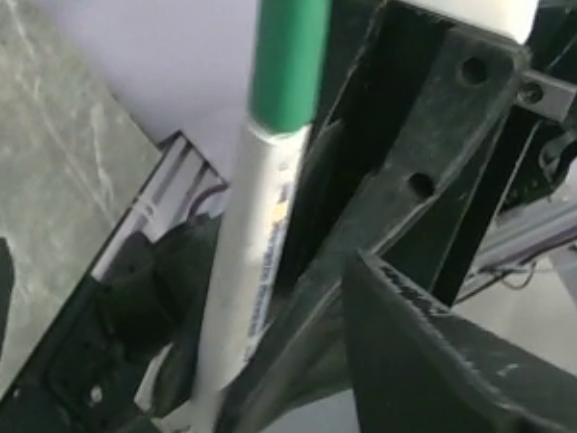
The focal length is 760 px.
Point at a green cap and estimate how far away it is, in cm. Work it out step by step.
Position in the image: (293, 10)
Opposite edges: (257, 39), (324, 45)
Size in the image = √((324 - 257)² + (45 - 39)²) = 67 px
True size ≈ 1.1 cm
Distance from the camera = focal length · true size / size in the image = 760 · 1.1 / 67 = 12.5 cm
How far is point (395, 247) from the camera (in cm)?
21.1
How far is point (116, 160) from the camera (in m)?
0.73
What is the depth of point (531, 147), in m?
0.30
